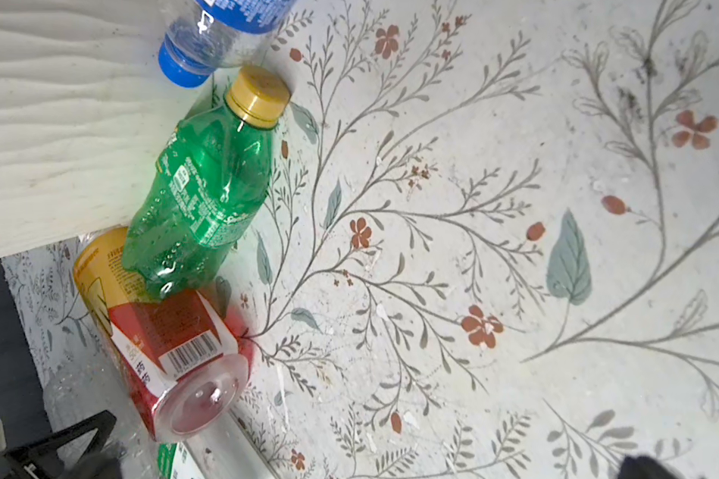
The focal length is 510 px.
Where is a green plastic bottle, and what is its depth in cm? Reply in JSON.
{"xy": [216, 164], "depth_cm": 28.1}
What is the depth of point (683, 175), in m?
0.162
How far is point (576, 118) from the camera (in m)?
0.182
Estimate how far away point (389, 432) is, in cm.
27.1
